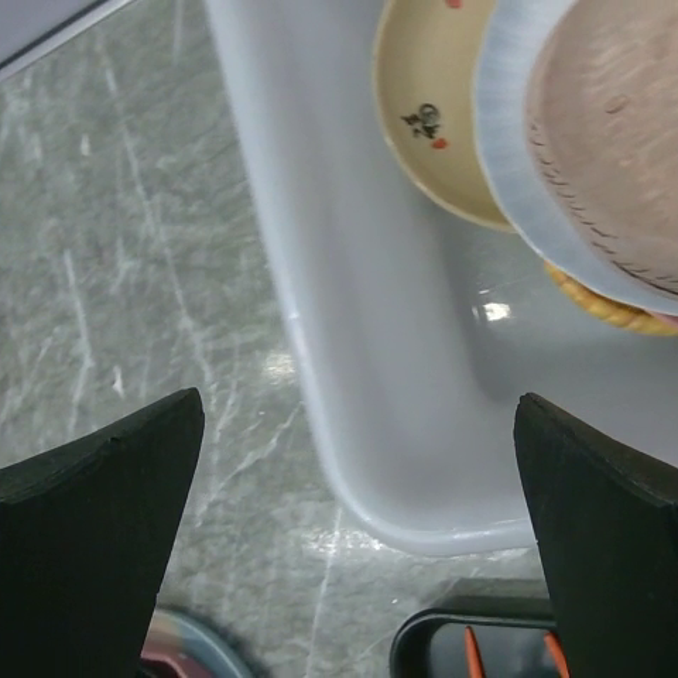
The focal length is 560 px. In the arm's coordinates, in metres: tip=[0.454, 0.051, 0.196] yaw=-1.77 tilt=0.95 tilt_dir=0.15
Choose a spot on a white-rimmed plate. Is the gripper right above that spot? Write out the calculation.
White-rimmed plate: at (674, 141)
Spot straight below the gripper: (505, 366)
Offset right in the image ≈ 0.081 m
Offset up in the image ≈ 0.093 m
Image right, in the arm's axes = (cos(yaw), sin(yaw)) = (cos(-1.77), sin(-1.77)) = (-0.198, -0.980)
Image up, in the arm's axes = (-sin(yaw), cos(yaw)) = (0.980, -0.198)
Move = offset right × image right + offset up × image up = 0.081 × (-0.198, -0.980) + 0.093 × (0.980, -0.198) = (0.075, -0.098) m
Goal = tip + move = (0.454, 0.051) + (0.075, -0.098) = (0.529, -0.047) m
Distance to move = √(0.075² + (-0.098)²) = 0.123 m
Lined up (within 0.02 m)? 0.123 ≥ 0.02, so no
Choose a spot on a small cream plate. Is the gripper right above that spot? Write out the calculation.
Small cream plate: at (427, 99)
Spot straight below the gripper: (505, 366)
Offset right in the image ≈ -0.029 m
Offset up in the image ≈ 0.137 m
Image right, in the arm's axes = (cos(yaw), sin(yaw)) = (cos(-1.77), sin(-1.77)) = (-0.198, -0.980)
Image up, in the arm's axes = (-sin(yaw), cos(yaw)) = (0.980, -0.198)
Move = offset right × image right + offset up × image up = -0.029 × (-0.198, -0.980) + 0.137 × (0.980, -0.198) = (0.140, 0.001) m
Goal = tip + move = (0.454, 0.051) + (0.140, 0.001) = (0.594, 0.052) m
Distance to move = √(0.140² + 0.001²) = 0.140 m
Lined up (within 0.02 m)? 0.140 ≥ 0.02, so no
